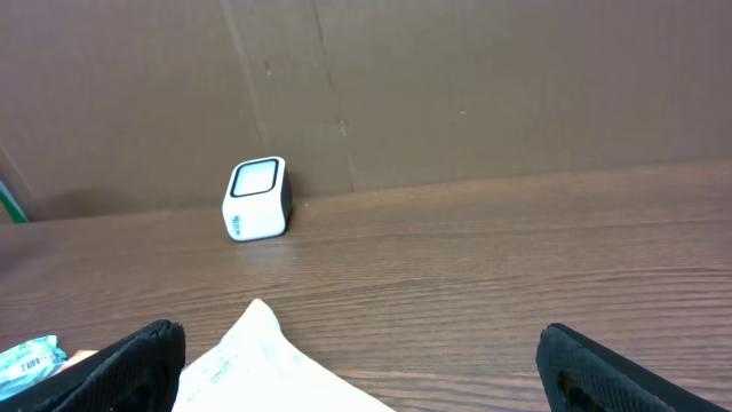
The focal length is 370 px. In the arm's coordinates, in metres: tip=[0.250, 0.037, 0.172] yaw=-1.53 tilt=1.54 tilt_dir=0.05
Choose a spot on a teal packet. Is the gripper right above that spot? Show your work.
Teal packet: at (34, 359)
Spot straight below the gripper: below the picture
Gap right in the picture ~ -0.357 m
Gap up in the picture ~ 0.183 m
Picture right, in the arm's axes = (cos(yaw), sin(yaw)) = (cos(-1.53), sin(-1.53)) = (0.041, -0.999)
Picture up, in the arm's axes = (-sin(yaw), cos(yaw)) = (0.999, 0.041)
Move = gap right * picture right + gap up * picture up = -0.357 * (0.041, -0.999) + 0.183 * (0.999, 0.041) = (0.168, 0.364) m
New position = tip + move = (0.250, 0.037) + (0.168, 0.364) = (0.418, 0.401) m
Length of the move = sqrt(0.168**2 + 0.364**2) = 0.401 m
Lined up (within 0.02 m)? 0.401 >= 0.02, so no
